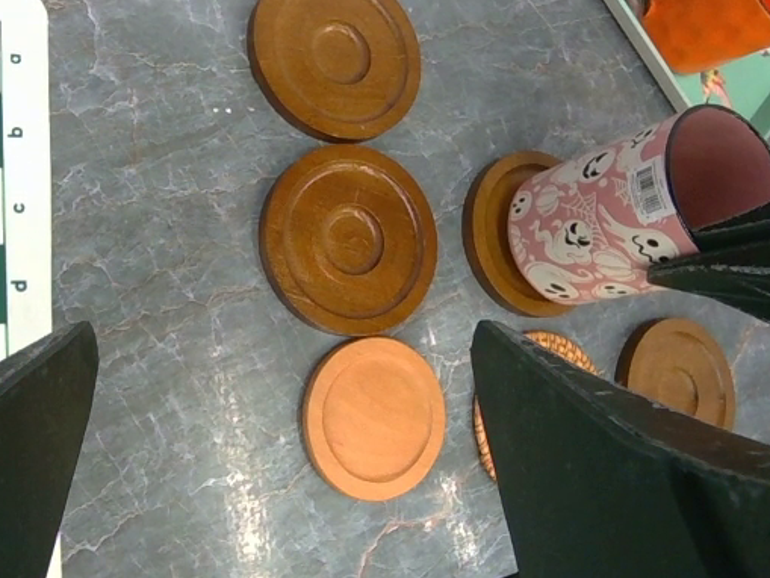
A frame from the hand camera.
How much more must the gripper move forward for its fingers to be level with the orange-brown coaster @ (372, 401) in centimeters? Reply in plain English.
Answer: The orange-brown coaster @ (372, 401) lies ahead of the gripper tips, along the gripper axis, by 9.0 cm.
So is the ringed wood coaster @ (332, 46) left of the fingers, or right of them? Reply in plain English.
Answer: In the photo, the ringed wood coaster @ (332, 46) is found to the right of the gripper.
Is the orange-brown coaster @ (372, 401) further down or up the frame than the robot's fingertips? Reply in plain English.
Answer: In the frame, the orange-brown coaster @ (372, 401) appears further down.
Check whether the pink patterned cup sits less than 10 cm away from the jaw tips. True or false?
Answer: false
